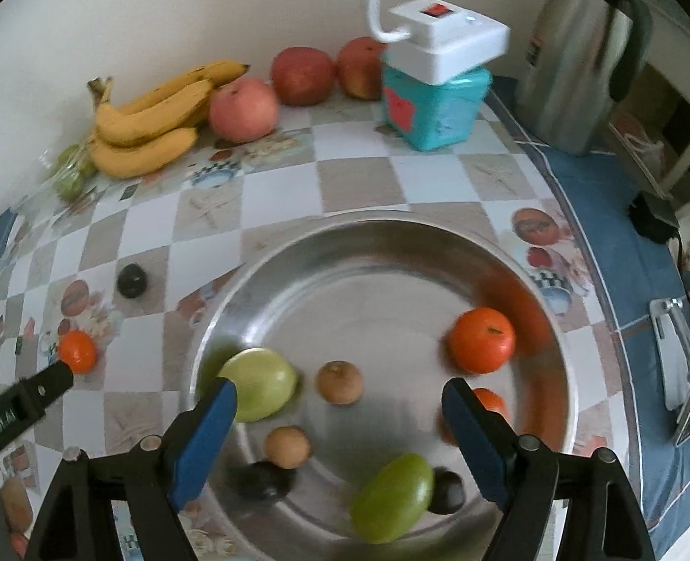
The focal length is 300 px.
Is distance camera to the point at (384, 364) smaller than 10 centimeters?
no
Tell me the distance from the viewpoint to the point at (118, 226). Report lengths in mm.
244 millimeters
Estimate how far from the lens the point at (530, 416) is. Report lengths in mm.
152 millimeters
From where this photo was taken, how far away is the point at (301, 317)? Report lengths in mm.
196 millimeters
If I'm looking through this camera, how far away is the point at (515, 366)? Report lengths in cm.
17.1 centimeters
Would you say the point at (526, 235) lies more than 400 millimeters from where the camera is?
no
